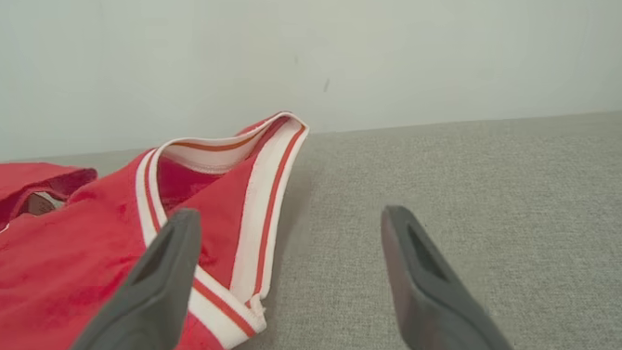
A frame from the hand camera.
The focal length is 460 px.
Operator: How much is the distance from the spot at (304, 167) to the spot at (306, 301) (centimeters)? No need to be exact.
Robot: about 15 centimetres
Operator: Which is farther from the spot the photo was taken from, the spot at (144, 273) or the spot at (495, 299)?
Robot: the spot at (495, 299)
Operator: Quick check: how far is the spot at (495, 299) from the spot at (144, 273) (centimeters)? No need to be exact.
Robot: about 18 centimetres
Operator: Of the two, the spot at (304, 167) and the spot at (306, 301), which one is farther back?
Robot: the spot at (304, 167)
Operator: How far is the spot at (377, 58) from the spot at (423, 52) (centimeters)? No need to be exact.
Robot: about 5 centimetres
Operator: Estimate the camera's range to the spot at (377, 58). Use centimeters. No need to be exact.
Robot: about 55 centimetres
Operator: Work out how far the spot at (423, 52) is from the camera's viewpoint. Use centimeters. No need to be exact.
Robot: about 54 centimetres
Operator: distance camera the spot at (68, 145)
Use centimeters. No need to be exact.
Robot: about 68 centimetres
